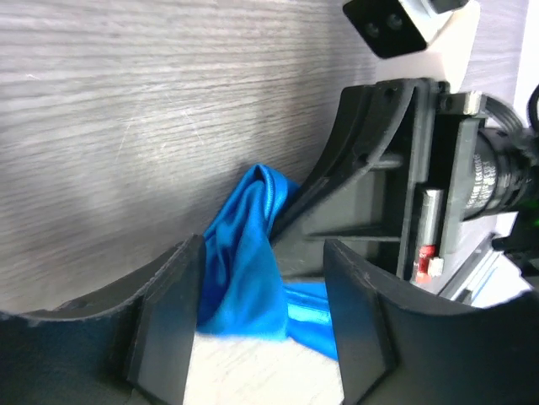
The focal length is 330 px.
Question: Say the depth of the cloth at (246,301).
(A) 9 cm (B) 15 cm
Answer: B

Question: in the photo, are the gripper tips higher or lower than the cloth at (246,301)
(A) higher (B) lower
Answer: A

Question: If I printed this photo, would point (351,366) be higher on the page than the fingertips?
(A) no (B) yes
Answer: A

